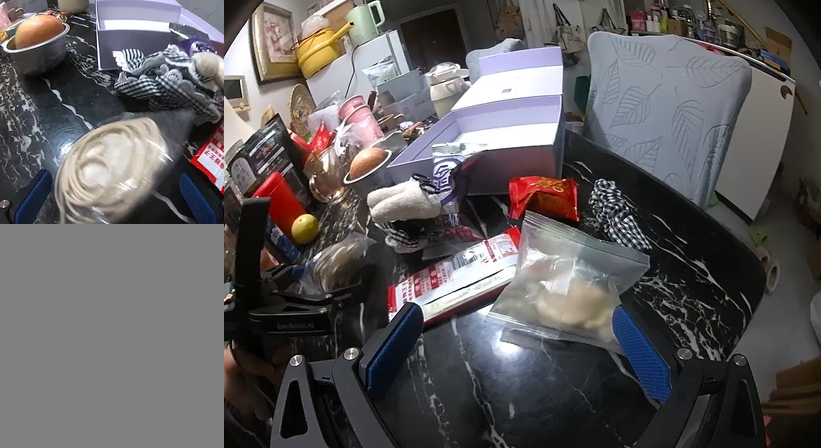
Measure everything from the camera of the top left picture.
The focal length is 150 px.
the spot at pixel (182, 188) observed depth ... 10 cm.
the spot at pixel (208, 111) or the spot at pixel (132, 91) farther away ... The spot at pixel (132, 91).
distance between the spot at pixel (132, 91) and the spot at pixel (108, 7) ... 29 cm.
the spot at pixel (85, 198) depth value ... 8 cm.
the spot at pixel (30, 52) compared to the spot at pixel (108, 7), nearer ... The spot at pixel (30, 52).
viewer distance to the spot at pixel (223, 48) ... 17 cm.
range the spot at pixel (30, 52) to the spot at pixel (208, 111) ... 19 cm.
